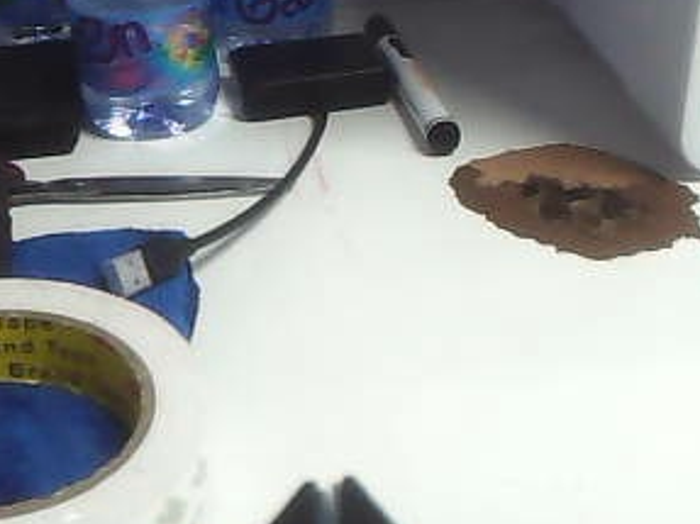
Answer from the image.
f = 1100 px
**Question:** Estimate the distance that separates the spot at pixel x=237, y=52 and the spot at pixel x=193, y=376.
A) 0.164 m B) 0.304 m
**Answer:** B) 0.304 m

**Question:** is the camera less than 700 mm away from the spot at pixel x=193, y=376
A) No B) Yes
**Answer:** B) Yes

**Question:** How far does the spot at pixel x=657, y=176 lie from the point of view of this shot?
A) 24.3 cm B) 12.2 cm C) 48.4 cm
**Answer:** C) 48.4 cm

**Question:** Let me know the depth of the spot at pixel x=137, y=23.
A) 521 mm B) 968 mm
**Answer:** A) 521 mm

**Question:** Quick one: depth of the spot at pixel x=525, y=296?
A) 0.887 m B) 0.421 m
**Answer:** B) 0.421 m

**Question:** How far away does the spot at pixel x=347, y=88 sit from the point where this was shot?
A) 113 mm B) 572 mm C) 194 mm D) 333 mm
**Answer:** B) 572 mm

